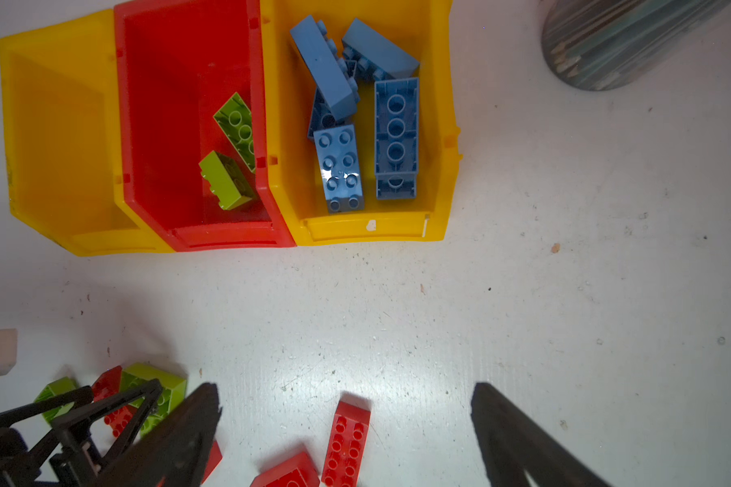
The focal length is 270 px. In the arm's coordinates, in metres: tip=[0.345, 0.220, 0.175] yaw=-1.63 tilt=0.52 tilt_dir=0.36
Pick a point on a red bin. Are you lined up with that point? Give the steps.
Red bin: at (157, 84)
Spot straight below the gripper: (380, 299)
Gap right in the picture ≈ -0.184 m
Gap up in the picture ≈ 0.177 m
Picture right, in the arm's axes = (cos(yaw), sin(yaw)) = (cos(-1.63), sin(-1.63)) = (-0.059, -0.998)
Picture up, in the arm's axes = (-sin(yaw), cos(yaw)) = (0.998, -0.059)
Move = gap right * picture right + gap up * picture up = -0.184 * (-0.059, -0.998) + 0.177 * (0.998, -0.059) = (0.188, 0.173) m
Goal = tip + move = (0.345, 0.220) + (0.188, 0.173) = (0.533, 0.393) m
Length of the move = sqrt(0.188^2 + 0.173^2) = 0.255 m
Lined up (within 0.02 m)? 0.255 >= 0.02, so no
